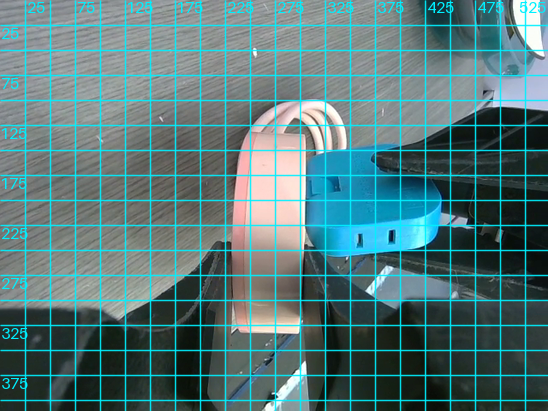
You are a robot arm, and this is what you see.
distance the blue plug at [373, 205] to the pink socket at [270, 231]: 4.4 cm.
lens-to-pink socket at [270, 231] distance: 12.6 cm.
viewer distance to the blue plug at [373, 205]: 13.6 cm.
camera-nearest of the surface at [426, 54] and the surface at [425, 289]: The surface at [426, 54].
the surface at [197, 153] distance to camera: 20.7 cm.
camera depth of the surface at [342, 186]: 14.8 cm.
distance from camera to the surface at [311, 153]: 28.5 cm.
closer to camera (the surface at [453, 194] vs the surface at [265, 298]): The surface at [265, 298].
